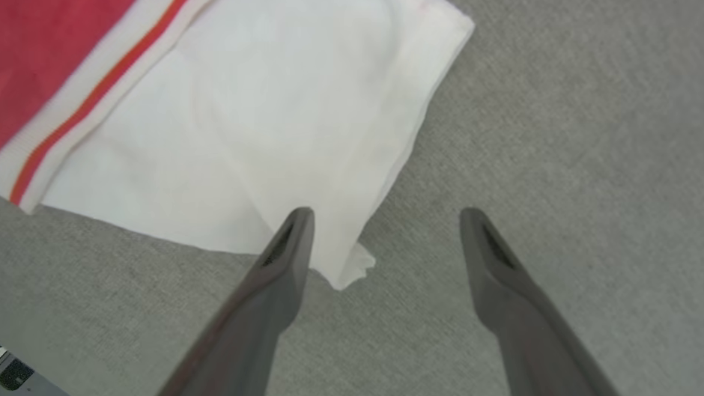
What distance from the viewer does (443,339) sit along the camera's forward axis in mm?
168

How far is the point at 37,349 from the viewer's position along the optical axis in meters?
0.165

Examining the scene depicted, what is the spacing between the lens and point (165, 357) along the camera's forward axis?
166 millimetres

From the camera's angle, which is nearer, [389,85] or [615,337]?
[389,85]

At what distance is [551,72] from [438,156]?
0.192 ft

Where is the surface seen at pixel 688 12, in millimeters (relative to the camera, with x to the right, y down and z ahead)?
(150, -83, 147)

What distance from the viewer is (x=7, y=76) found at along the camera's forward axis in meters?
0.125

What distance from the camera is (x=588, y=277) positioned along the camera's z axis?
0.166 metres

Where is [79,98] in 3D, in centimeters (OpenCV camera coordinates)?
(-9.3, -3.4, 12.9)

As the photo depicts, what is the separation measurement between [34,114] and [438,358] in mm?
186

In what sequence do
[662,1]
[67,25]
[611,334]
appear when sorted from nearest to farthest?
[67,25]
[662,1]
[611,334]

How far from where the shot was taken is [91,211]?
14.0cm

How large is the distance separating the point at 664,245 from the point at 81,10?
0.261 meters

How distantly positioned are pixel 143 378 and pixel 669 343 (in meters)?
0.266

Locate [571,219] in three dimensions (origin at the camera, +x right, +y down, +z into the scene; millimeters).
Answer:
(100, 10, 159)

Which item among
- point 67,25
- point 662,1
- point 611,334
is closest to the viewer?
point 67,25

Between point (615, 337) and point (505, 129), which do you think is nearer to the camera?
point (505, 129)

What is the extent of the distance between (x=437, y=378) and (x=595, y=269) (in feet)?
0.302

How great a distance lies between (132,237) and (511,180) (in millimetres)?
157

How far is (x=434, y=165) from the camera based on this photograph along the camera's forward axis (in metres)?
0.148

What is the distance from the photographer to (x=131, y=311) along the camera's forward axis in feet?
0.528

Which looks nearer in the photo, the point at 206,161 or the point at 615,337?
the point at 206,161

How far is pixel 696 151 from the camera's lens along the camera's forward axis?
0.159 meters
